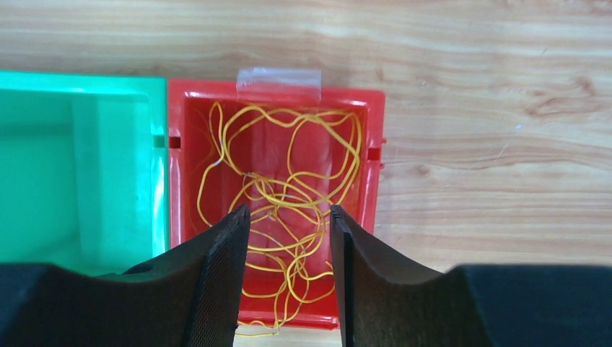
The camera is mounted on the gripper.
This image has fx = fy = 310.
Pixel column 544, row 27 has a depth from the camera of 23.3 cm.
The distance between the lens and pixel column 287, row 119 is 24.5 cm.
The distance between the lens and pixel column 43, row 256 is 22.6 cm.
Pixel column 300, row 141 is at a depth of 24.8 cm.
